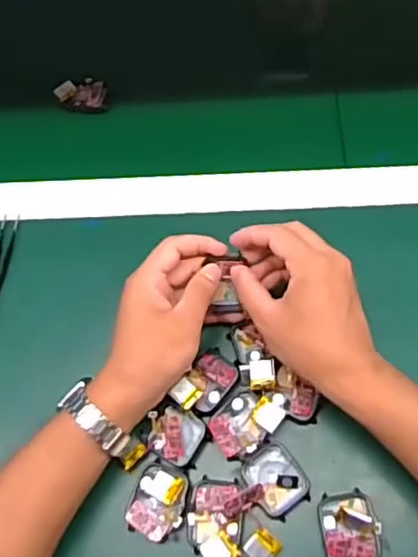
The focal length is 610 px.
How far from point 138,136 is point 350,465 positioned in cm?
55.4

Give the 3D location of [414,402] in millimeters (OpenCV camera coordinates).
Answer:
(132, 79, 391)

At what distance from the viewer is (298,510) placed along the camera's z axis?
0.438 meters

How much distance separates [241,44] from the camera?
123.2 cm

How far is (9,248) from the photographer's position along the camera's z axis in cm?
55.1

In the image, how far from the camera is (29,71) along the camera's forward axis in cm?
124.2

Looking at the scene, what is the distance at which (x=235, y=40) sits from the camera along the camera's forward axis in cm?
122.9

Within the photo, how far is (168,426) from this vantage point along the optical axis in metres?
0.464

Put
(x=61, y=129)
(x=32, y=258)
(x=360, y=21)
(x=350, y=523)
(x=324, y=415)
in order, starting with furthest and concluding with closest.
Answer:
(x=360, y=21) → (x=61, y=129) → (x=32, y=258) → (x=324, y=415) → (x=350, y=523)

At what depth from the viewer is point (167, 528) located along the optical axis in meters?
0.433

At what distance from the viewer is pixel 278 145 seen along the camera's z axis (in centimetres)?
85.9

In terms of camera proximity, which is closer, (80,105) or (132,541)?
(132,541)

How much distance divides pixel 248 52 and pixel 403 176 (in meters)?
0.764

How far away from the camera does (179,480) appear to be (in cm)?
44.8

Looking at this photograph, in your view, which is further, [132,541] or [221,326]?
[221,326]

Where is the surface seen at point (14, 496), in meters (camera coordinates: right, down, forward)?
(-0.123, 0.136, 0.405)

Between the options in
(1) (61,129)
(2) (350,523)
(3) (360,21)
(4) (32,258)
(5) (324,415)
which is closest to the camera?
(2) (350,523)

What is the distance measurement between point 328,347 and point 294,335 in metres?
0.024

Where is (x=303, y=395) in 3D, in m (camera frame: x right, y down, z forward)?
(0.071, 0.087, 0.462)

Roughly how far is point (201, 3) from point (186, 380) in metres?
0.942

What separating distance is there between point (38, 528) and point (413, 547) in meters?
0.245

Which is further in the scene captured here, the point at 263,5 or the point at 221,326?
the point at 263,5

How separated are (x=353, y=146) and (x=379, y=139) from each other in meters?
0.027
